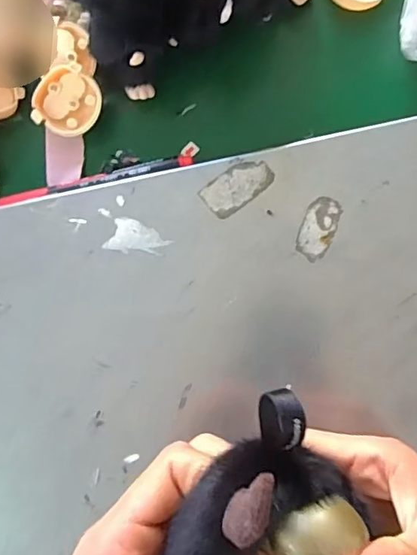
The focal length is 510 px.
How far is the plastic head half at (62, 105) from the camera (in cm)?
37.6
